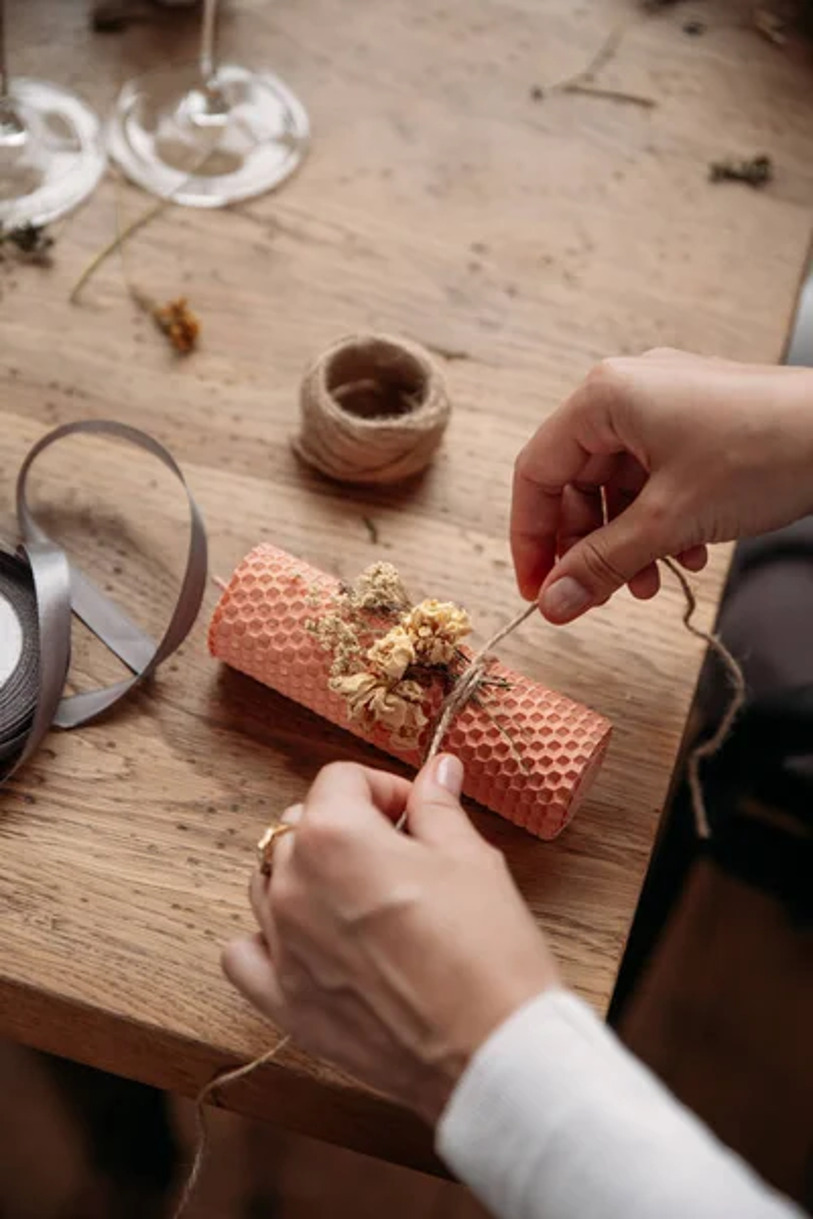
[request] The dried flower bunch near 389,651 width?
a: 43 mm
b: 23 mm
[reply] a
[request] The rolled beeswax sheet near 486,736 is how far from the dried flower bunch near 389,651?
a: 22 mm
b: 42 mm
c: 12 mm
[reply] b
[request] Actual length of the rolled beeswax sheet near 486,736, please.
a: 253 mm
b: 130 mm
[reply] b
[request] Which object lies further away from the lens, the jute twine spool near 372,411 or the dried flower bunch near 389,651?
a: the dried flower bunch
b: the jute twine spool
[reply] b
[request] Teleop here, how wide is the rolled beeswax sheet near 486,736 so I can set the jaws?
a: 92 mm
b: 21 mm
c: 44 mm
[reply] c
